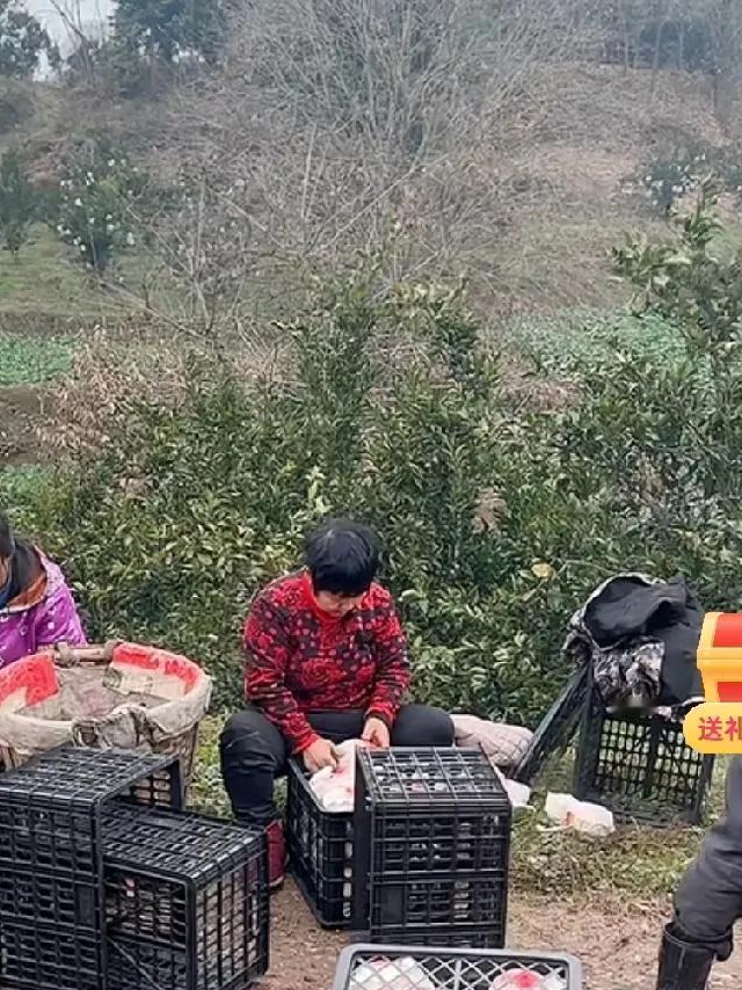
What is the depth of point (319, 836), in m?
3.35
